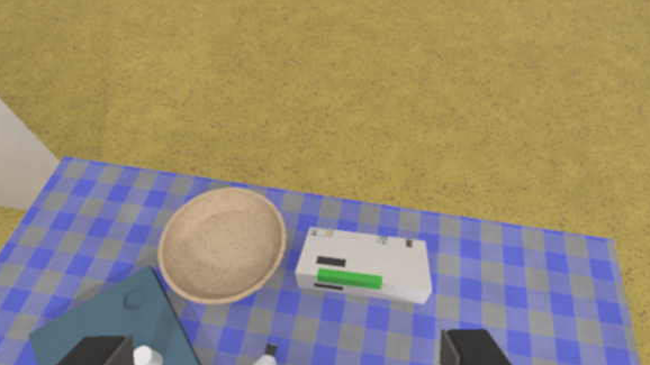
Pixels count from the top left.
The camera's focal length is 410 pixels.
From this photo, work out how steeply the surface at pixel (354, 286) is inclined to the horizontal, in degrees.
Roughly 90°.
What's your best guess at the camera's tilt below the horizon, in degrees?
Roughly 57°.
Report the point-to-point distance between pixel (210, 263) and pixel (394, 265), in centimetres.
Roughly 20.8 cm.
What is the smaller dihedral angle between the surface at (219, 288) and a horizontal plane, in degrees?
Roughly 2°.
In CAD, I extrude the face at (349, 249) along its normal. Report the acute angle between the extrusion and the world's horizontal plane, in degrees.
Roughly 59°.
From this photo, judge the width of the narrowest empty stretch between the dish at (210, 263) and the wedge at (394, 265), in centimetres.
Roughly 1.9 cm.
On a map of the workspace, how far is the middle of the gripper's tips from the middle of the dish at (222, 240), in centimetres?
Roughly 20.5 cm.
